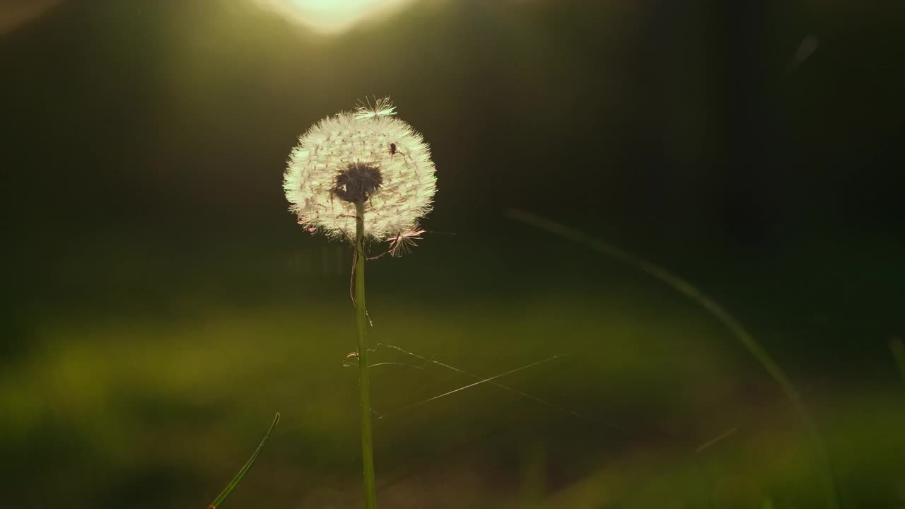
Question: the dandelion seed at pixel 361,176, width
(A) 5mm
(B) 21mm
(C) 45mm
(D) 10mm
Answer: (C) 45mm

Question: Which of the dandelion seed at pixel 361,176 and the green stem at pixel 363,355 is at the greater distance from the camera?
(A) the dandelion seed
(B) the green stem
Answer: (A) the dandelion seed

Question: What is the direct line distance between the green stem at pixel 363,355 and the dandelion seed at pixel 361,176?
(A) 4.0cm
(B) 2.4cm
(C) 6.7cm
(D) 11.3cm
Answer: (C) 6.7cm

